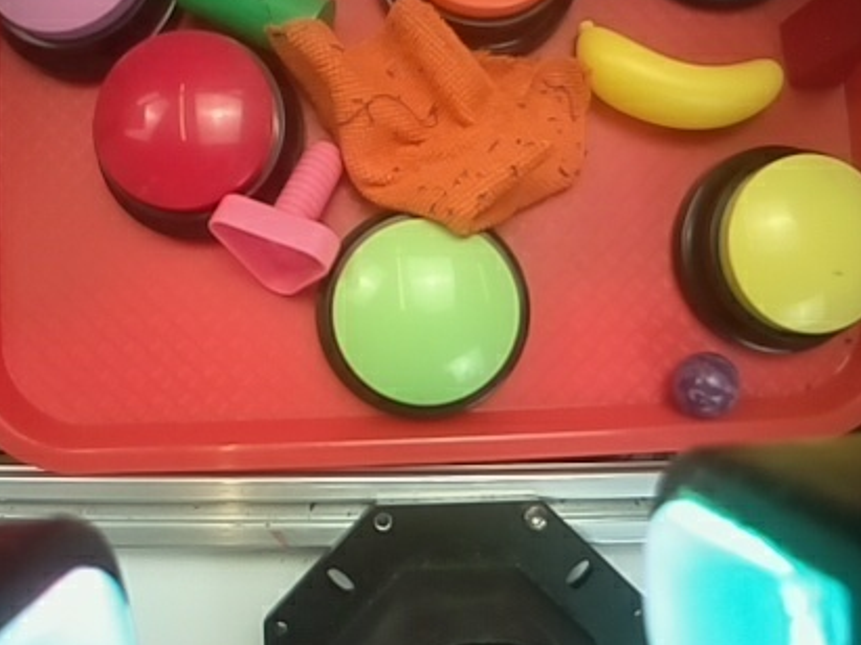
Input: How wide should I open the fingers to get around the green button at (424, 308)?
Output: Somewhere near 7.2 cm.
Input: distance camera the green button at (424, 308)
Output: Approximately 25.6 cm.
